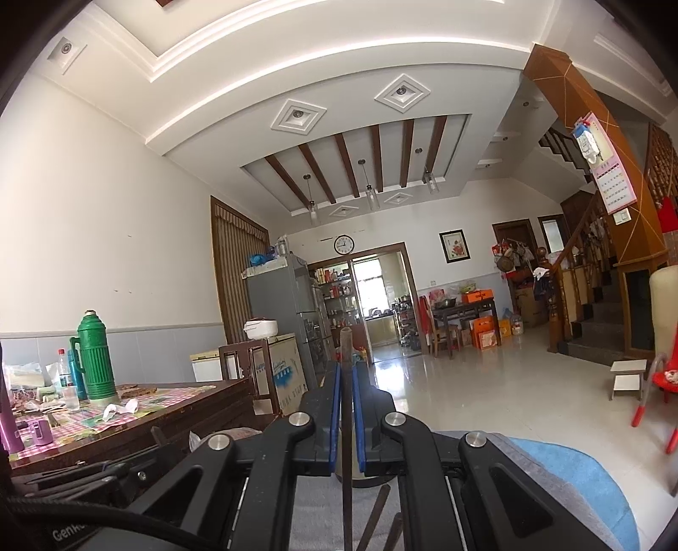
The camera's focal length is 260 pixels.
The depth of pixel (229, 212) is nine feet.
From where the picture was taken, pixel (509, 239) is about thirteen feet away.
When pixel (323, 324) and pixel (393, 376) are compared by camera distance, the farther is pixel (323, 324).
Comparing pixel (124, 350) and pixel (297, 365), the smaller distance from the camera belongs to pixel (124, 350).
